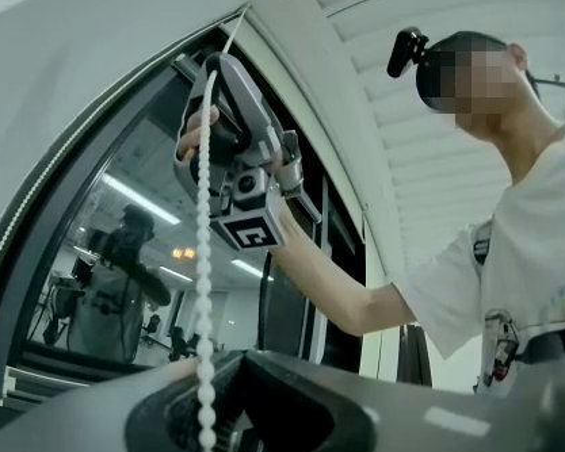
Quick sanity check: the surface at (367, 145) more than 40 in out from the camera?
yes
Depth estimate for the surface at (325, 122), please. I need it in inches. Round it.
46
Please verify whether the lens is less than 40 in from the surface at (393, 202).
no
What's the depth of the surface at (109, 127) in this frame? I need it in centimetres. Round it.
25
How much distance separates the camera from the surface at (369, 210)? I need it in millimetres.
1827
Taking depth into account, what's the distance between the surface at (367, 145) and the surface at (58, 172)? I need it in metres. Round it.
1.58
